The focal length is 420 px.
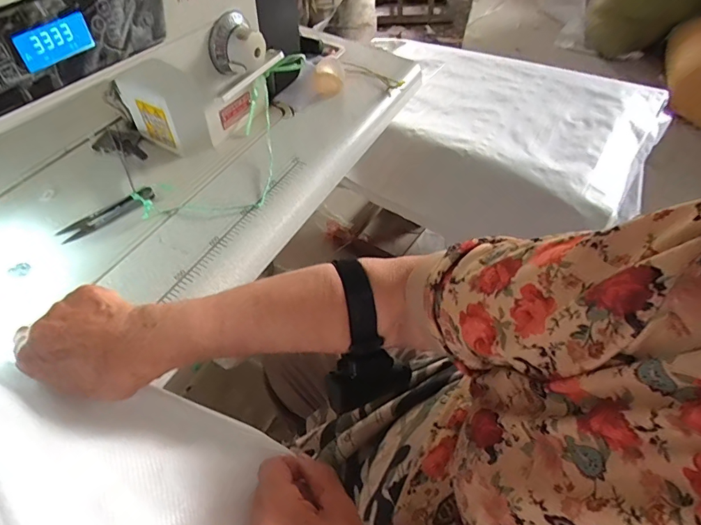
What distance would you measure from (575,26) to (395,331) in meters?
1.043

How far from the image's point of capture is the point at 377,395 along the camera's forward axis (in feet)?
1.145

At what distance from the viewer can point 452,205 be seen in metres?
0.737

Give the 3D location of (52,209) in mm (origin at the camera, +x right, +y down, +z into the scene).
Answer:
(-310, -55, 441)

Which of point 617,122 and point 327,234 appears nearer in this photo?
point 617,122

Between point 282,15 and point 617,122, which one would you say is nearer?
point 282,15

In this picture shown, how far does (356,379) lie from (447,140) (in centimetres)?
52.0

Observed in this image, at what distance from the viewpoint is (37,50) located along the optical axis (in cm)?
31.3

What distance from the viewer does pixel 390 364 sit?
0.354 meters

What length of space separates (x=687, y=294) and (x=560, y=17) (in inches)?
44.63

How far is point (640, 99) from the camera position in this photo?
27.63 inches

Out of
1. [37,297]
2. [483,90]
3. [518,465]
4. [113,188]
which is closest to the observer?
[518,465]

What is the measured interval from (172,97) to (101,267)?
188 mm

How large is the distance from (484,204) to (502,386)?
48.2cm

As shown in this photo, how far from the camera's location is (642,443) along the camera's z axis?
0.631 ft

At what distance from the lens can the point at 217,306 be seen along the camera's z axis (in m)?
0.305

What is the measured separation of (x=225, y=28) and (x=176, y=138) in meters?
0.130

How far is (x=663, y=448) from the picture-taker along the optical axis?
0.185 m

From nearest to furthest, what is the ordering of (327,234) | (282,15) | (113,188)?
1. (113,188)
2. (282,15)
3. (327,234)

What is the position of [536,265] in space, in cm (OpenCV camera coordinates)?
(10.5, 0.2, 24.0)

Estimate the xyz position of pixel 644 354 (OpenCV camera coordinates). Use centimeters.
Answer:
(13.5, 4.2, 19.5)

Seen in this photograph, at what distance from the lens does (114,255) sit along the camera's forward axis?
16.20 inches

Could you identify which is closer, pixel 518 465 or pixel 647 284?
pixel 647 284
